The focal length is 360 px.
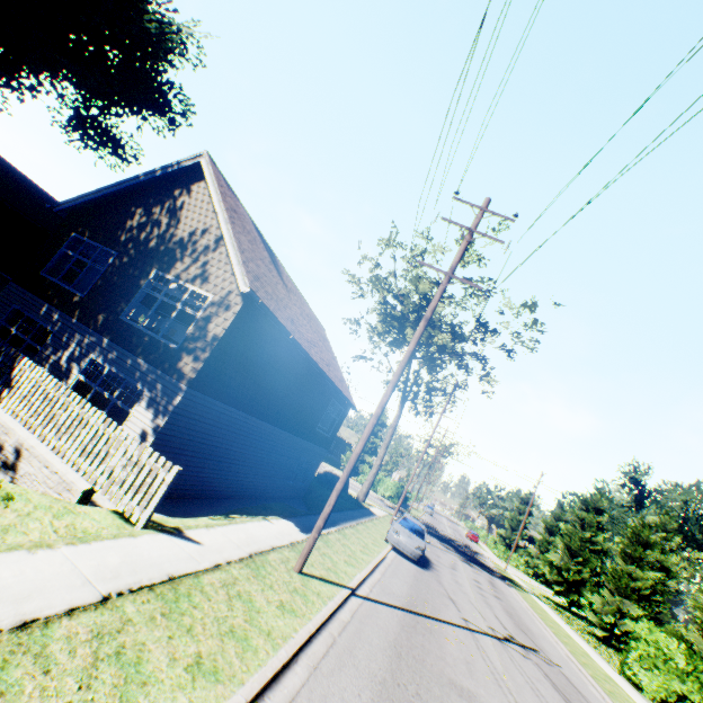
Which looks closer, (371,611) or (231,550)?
(231,550)

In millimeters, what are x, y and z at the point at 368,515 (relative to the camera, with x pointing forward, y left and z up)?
(24320, -1173, -11121)

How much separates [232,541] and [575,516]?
41.0m

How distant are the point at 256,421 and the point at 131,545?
28.8ft

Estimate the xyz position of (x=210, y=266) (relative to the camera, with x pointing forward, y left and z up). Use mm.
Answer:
(12210, 4802, 2871)

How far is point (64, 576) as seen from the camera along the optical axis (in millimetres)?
4545

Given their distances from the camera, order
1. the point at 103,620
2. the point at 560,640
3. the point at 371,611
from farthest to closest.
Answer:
the point at 560,640 → the point at 371,611 → the point at 103,620

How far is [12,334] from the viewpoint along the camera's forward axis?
13.1 metres

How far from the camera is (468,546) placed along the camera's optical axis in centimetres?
4515

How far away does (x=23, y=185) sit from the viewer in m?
22.2

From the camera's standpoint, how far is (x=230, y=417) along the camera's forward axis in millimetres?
13042

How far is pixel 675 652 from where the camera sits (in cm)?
1714

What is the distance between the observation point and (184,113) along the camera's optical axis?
2548 cm

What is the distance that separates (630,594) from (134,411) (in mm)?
34818

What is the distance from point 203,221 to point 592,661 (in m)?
26.4

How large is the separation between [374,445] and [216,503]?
3729 cm

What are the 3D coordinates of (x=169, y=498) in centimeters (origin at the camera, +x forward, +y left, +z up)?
(1180, 601, -487)

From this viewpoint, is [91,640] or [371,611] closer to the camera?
[91,640]

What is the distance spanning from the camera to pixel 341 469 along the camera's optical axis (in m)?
58.4

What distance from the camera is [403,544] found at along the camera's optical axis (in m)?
17.5

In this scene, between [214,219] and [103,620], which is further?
[214,219]

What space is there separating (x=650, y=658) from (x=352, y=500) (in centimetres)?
1797

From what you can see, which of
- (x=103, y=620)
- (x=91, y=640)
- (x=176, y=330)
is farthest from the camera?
(x=176, y=330)
